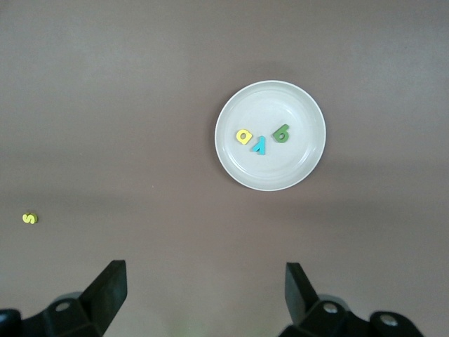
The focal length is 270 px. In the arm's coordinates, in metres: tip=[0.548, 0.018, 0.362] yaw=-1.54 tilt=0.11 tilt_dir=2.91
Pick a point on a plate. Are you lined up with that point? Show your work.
Plate: pixel (270, 135)
Going straight down, the gripper lands at: (223, 160)
Offset right in the image: about 0.086 m
Offset up in the image: about 0.045 m
Image right, in the arm's axes = (cos(yaw), sin(yaw)) = (cos(-1.54), sin(-1.54)) = (0.031, -1.000)
Image up, in the arm's axes = (-sin(yaw), cos(yaw)) = (1.000, 0.031)
Move = offset right * image right + offset up * image up = 0.086 * (0.031, -1.000) + 0.045 * (1.000, 0.031) = (0.048, -0.085) m
Goal = tip + move = (0.548, 0.018) + (0.048, -0.085) = (0.596, -0.067) m
Length of the move = sqrt(0.048^2 + (-0.085)^2) = 0.098 m
Lined up (within 0.02 m)? 0.098 >= 0.02, so no
